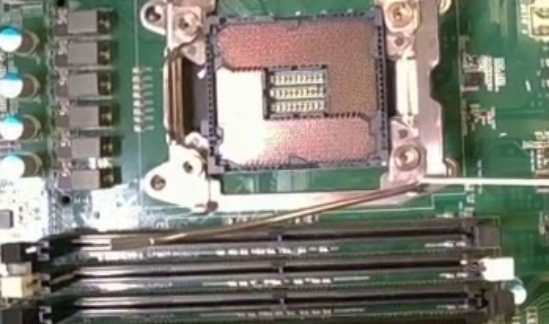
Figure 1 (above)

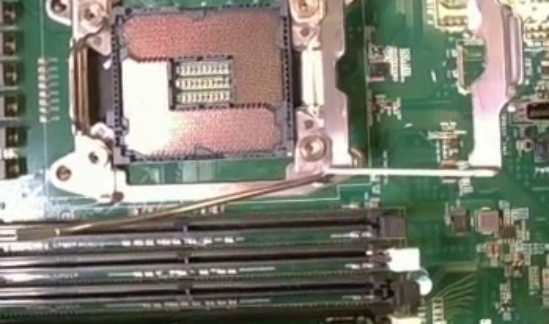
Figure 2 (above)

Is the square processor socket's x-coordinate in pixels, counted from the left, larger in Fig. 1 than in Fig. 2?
Yes.
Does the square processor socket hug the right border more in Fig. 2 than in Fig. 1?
No.
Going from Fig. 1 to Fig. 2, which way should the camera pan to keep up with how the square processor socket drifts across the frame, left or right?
Left.
